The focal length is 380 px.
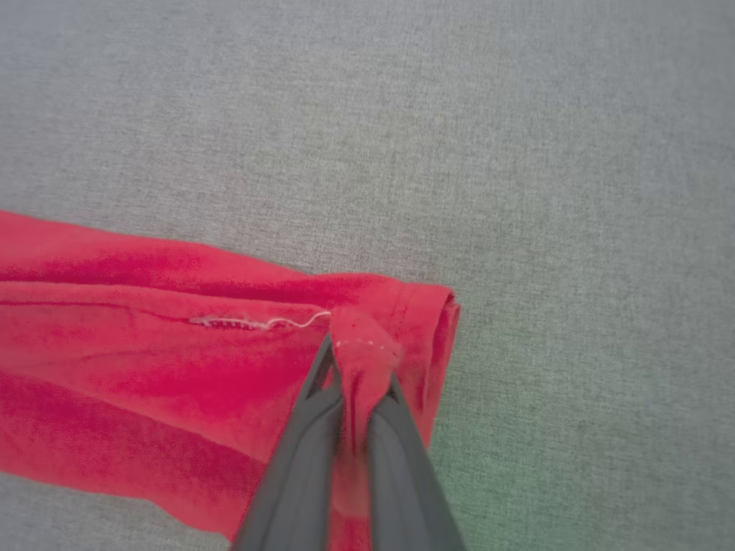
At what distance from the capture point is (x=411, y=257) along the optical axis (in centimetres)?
16.4

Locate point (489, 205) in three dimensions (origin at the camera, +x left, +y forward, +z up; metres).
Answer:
(-0.055, 0.173, 0.031)

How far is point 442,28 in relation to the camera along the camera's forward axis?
21.6cm

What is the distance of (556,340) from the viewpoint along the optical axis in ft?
0.506

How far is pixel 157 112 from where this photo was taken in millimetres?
190

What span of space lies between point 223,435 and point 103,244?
0.306 feet

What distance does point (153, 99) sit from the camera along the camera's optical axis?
193 mm

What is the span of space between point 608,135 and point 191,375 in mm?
219

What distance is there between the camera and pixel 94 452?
0.440 ft

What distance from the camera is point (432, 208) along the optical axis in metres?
0.171

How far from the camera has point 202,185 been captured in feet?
0.572

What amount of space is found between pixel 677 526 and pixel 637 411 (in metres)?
0.041

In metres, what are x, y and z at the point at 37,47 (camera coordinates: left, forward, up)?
(0.202, 0.211, 0.140)

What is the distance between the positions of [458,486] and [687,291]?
0.125 meters

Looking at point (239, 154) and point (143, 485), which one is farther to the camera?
point (239, 154)

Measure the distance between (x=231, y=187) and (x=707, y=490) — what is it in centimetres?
22.6

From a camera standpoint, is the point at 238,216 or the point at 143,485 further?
the point at 238,216

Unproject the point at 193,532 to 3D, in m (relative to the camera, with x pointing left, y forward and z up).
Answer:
(0.064, 0.134, -0.095)

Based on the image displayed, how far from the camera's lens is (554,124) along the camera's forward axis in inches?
7.51

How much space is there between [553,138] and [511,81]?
4.1 centimetres
